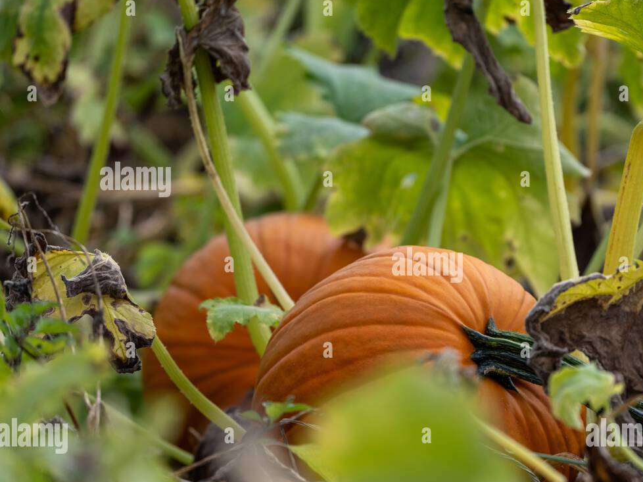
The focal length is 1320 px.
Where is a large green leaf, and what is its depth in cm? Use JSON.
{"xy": [473, 187], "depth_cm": 148.1}
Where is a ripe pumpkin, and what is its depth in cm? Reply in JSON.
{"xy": [404, 332], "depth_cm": 104.2}
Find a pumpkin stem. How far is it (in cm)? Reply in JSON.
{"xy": [505, 356], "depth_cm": 103.9}
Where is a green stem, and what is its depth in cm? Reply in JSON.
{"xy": [225, 200], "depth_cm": 115.9}
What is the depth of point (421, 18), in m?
1.432
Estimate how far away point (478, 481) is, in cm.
66.9
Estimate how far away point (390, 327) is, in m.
1.045
